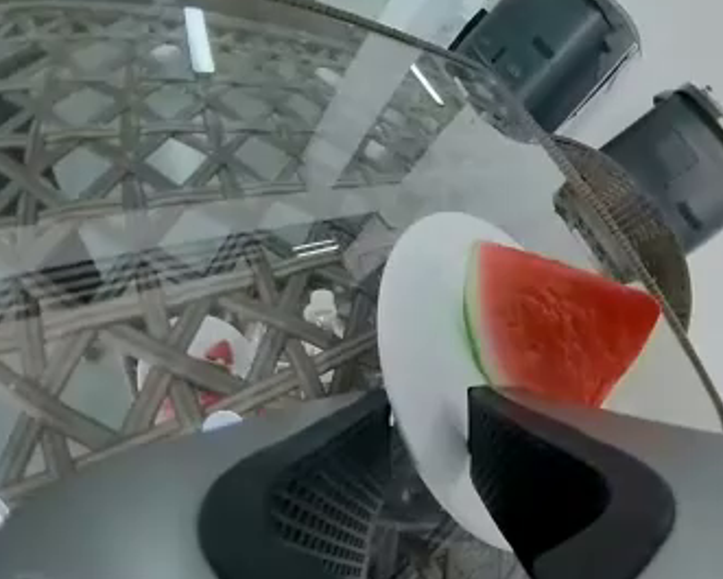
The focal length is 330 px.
Query: Distance of point x=597, y=173 from the lens (inches)?
Result: ~22.2 inches
Query: closer to camera: point x=534, y=42 or point x=706, y=328?
Result: point x=534, y=42
Query: So how far away from us is point x=267, y=328 in this picture (inches)?
Result: ~4.9 inches
Query: Work out how far point x=202, y=208 is from the camera's viewpoint. Use inches.
Result: ~5.1 inches
Query: In this picture, how far from the camera is point x=180, y=309 (inches)?
Result: ~4.4 inches
Query: Find the distance between point x=363, y=105 and the camera. Use inches.
Result: ~8.4 inches
Query: What is the true 3D distance from point x=706, y=328 to point x=180, y=309 (inches)?
Result: ~89.7 inches
